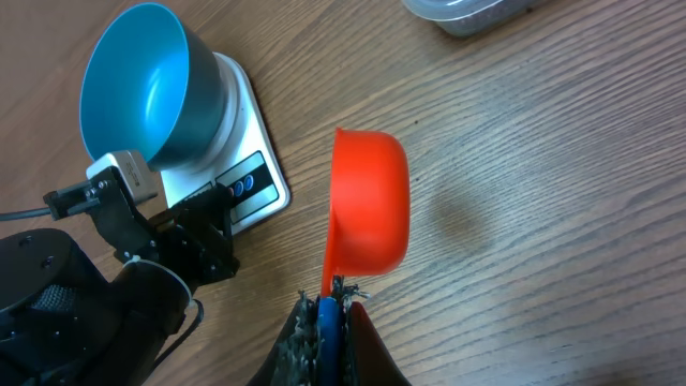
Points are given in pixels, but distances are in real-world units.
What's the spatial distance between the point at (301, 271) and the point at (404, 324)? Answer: 11.0 cm
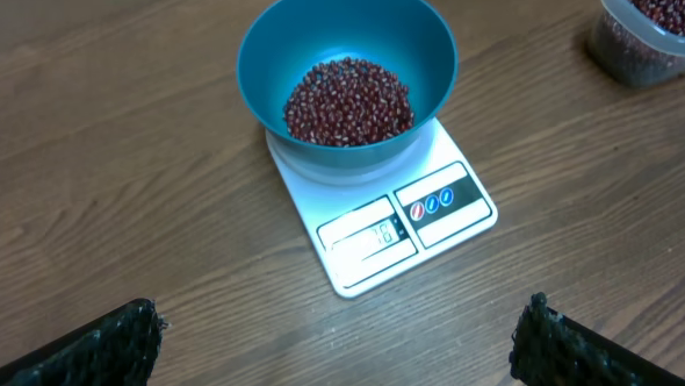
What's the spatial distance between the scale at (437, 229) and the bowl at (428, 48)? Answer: 15.2 cm
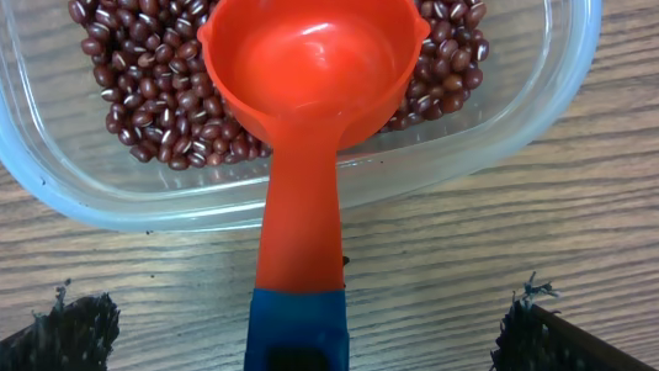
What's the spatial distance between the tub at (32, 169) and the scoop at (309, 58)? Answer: 8.3 cm
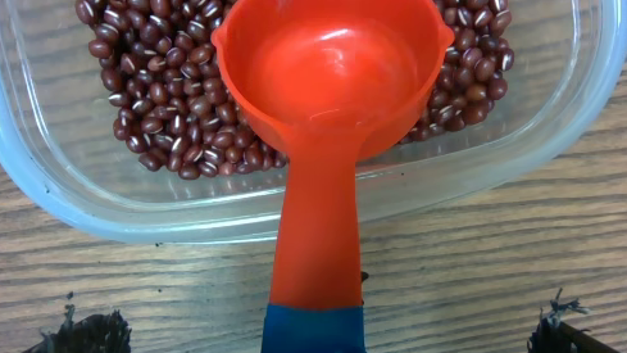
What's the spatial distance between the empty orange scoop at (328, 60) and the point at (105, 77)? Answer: 7.1 cm
